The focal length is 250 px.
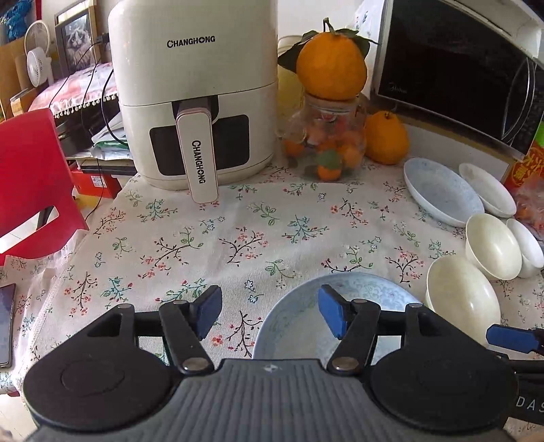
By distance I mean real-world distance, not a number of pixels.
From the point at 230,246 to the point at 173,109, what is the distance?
16.4 cm

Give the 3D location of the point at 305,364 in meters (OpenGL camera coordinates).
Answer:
(0.009, -0.036, -0.060)

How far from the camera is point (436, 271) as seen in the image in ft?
0.695

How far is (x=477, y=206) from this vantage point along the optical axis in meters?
0.324

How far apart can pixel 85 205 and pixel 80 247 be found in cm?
64.9

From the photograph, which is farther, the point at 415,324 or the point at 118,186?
the point at 118,186

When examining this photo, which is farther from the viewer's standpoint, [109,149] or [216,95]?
[109,149]

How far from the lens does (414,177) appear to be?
37.2 centimetres

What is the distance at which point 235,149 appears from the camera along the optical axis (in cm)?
29.9

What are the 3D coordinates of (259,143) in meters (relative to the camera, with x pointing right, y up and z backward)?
(-0.014, 0.112, -0.313)

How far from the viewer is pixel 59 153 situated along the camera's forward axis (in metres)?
0.261

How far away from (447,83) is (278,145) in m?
0.342

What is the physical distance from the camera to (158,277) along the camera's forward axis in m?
0.239

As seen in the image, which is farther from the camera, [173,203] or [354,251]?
[173,203]

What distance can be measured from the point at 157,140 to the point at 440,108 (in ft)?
1.542

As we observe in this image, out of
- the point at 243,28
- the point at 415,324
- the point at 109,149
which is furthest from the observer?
the point at 109,149

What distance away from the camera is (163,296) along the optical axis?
21.7cm

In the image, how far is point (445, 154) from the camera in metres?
0.445

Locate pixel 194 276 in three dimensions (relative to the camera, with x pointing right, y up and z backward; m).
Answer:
(-0.074, -0.045, -0.240)

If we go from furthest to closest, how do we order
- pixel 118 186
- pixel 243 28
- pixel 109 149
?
pixel 118 186 → pixel 109 149 → pixel 243 28

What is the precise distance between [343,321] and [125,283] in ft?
0.736

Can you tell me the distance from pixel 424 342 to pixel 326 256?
0.200m

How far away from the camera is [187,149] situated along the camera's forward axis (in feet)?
0.745
